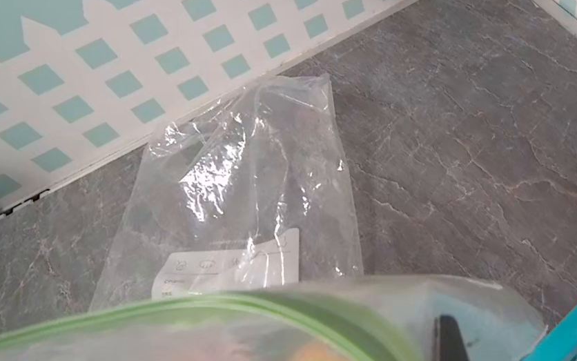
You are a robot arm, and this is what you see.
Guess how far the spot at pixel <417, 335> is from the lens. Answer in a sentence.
That's 83 mm.
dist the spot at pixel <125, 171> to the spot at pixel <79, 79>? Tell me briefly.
About 113 mm apart.
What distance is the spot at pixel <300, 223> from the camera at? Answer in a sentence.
It's 481 mm away.
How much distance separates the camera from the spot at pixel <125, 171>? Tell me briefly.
Roughly 611 mm from the viewpoint.
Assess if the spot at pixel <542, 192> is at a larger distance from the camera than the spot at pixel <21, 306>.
nope
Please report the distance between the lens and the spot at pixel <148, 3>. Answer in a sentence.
Its depth is about 570 mm.
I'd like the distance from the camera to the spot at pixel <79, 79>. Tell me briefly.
Close to 617 mm.
